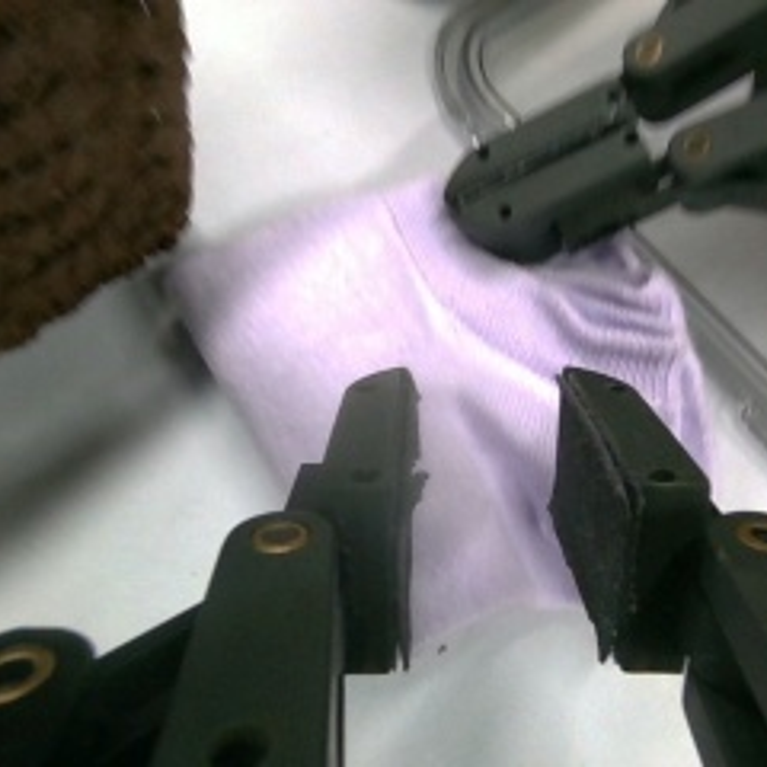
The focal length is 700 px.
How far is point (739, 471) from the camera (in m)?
0.17
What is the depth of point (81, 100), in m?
0.10
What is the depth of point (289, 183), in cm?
16.0
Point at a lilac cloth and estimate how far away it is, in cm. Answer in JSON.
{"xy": [356, 292], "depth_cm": 11.9}
